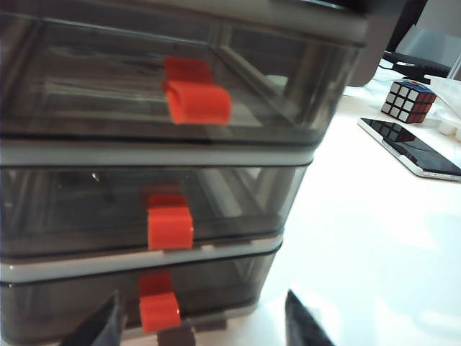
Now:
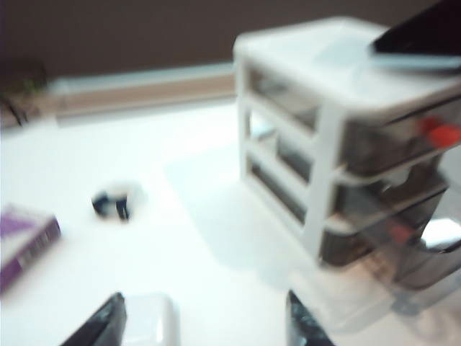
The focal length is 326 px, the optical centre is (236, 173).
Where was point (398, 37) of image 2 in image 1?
moved
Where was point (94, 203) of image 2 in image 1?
out of view
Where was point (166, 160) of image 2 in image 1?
out of view
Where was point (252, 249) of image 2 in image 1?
out of view
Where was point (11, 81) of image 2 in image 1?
out of view
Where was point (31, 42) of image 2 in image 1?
out of view
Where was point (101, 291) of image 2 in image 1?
out of view
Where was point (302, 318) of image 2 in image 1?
on the gripper
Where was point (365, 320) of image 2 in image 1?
out of view
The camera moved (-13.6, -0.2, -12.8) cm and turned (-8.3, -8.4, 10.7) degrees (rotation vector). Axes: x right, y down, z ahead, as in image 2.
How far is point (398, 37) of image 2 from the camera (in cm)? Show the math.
Same point in image 1: it moved, so can't triangulate
Depth by eye ≈ 22.2 cm
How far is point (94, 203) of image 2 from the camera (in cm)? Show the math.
Same point in image 1: out of view, so can't triangulate
Depth by eye ≈ 32.7 cm
